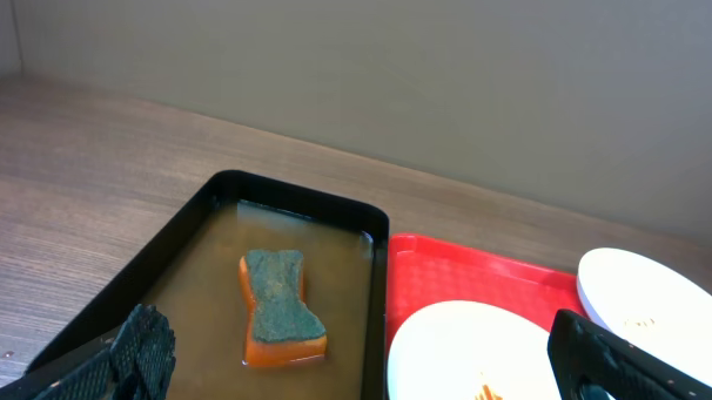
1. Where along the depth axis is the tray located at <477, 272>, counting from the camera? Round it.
42 centimeters
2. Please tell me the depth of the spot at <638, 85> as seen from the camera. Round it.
55 centimeters
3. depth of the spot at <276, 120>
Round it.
61 centimeters
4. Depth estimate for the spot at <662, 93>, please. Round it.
55 centimeters
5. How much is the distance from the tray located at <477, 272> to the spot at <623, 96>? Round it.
38 centimeters
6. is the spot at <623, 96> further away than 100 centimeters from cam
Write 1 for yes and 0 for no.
0
